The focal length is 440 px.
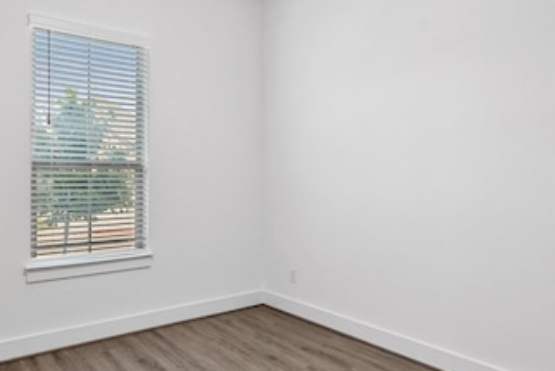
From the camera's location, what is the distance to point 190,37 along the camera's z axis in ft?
12.5

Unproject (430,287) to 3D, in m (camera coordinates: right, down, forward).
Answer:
(1.00, 0.67, 3.02)

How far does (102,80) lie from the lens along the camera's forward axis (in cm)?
332

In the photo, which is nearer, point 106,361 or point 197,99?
point 106,361

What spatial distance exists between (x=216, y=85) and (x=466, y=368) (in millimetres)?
2916

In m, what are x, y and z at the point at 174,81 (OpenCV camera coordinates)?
(-0.89, -0.89, 3.73)

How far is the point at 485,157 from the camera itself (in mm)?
2742

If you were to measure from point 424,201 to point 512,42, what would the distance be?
1.08m

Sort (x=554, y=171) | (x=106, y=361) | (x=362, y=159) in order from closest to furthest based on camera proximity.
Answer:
(x=554, y=171), (x=106, y=361), (x=362, y=159)

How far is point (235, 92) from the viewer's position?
414cm

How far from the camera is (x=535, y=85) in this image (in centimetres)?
253

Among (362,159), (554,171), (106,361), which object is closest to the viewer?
(554,171)

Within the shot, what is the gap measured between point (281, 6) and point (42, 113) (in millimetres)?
2335

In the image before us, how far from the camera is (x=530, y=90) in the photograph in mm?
2548

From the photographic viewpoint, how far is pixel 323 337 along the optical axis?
3.50 m

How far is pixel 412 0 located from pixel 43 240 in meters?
3.08

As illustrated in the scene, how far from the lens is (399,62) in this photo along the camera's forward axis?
3192mm

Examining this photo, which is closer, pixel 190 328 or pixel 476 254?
pixel 476 254

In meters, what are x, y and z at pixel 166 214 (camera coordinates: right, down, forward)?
(-0.95, 0.25, 3.70)

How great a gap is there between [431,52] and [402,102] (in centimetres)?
38

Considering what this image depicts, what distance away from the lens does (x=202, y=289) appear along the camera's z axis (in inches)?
154

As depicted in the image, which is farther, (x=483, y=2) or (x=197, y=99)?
(x=197, y=99)

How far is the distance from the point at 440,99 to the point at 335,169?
3.34ft
